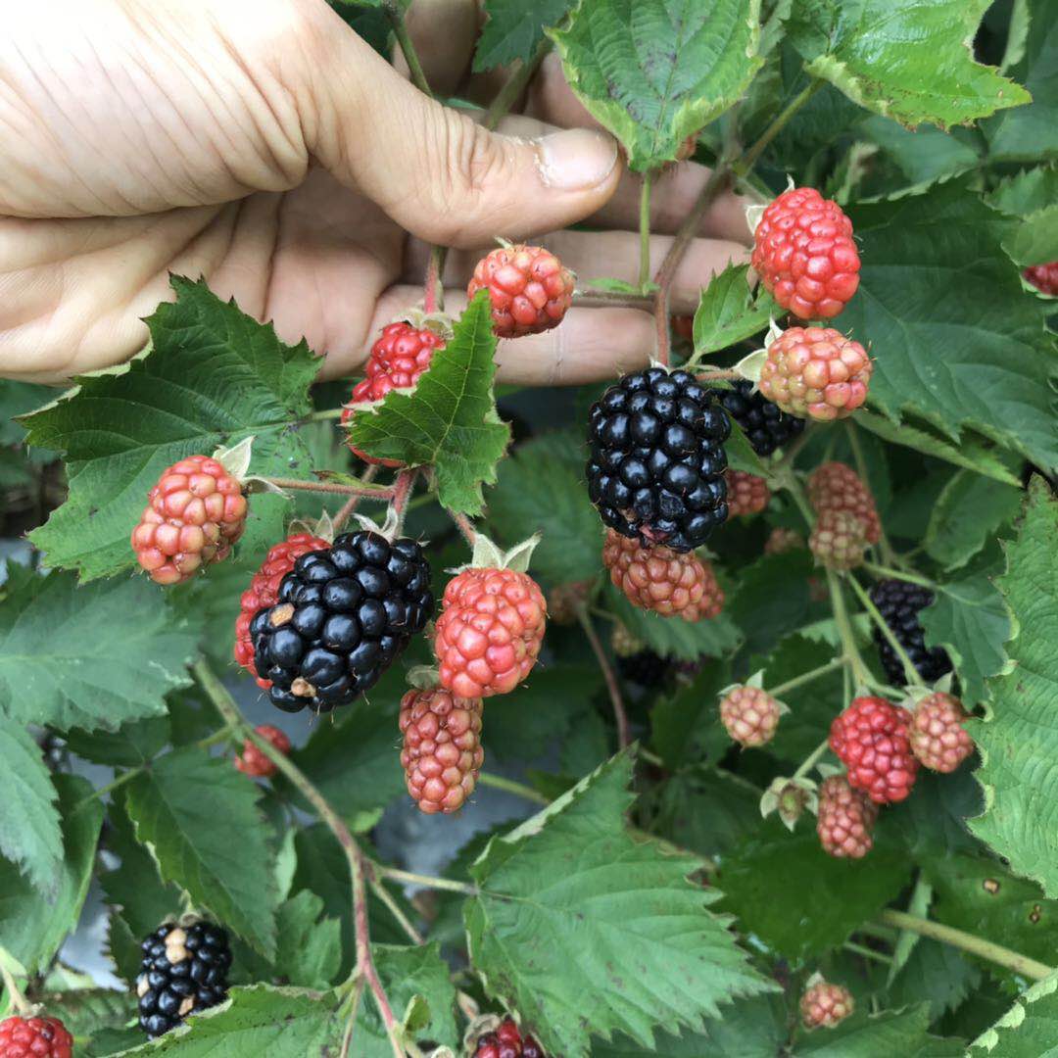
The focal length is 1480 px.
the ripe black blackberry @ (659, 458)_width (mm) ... 24
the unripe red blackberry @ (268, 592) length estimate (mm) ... 25
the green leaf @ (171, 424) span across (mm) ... 44
